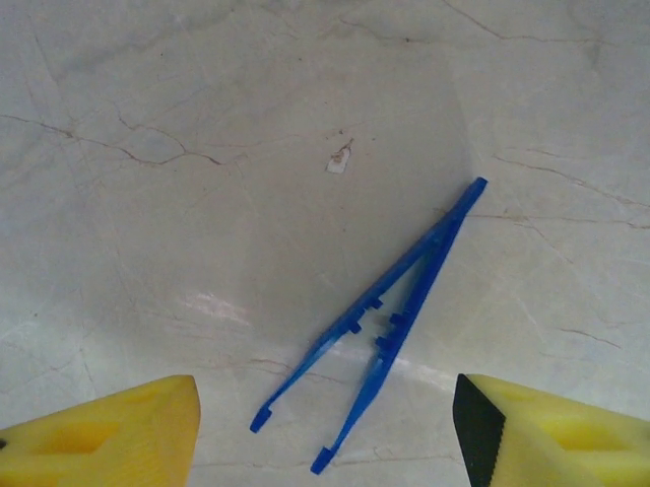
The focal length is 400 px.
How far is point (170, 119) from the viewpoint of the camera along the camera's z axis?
0.404 ft

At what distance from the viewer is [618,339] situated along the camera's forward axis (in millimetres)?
117

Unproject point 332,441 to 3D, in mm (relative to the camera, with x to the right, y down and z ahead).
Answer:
(4, 67, 135)

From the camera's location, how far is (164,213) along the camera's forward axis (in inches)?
5.07

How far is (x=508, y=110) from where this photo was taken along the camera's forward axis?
0.360 feet

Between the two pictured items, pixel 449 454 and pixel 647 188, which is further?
pixel 449 454

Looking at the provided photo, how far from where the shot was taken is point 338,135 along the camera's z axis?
0.384 feet

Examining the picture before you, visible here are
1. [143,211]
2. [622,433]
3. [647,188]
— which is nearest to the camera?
[622,433]

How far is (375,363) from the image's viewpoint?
0.418 ft

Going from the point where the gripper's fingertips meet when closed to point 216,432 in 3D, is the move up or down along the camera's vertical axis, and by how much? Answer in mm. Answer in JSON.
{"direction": "down", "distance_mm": 32}

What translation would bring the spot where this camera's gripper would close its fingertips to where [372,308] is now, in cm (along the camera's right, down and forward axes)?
(1.5, -1.5, 3.1)

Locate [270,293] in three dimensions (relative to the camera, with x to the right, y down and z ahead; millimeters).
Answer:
(-16, 16, 129)

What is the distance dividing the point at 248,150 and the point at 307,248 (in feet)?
0.114

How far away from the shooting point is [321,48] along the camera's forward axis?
0.113 m

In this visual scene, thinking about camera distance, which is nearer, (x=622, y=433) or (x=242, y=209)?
(x=622, y=433)

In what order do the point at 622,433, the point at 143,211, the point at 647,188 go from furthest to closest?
the point at 143,211
the point at 647,188
the point at 622,433

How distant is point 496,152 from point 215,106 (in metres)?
0.083

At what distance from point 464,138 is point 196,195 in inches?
3.25

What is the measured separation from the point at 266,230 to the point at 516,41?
88mm

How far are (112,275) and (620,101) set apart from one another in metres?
0.162

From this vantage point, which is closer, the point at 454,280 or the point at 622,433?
the point at 622,433

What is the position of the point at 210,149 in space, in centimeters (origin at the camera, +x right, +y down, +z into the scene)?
(-3.4, -2.9, 12.3)

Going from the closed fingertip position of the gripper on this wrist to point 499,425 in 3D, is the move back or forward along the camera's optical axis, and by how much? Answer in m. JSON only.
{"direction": "back", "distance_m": 0.021}

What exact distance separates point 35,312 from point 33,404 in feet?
0.122

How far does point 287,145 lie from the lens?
120 millimetres

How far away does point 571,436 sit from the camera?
0.071 meters

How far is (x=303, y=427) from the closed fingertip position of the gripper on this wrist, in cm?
5.2
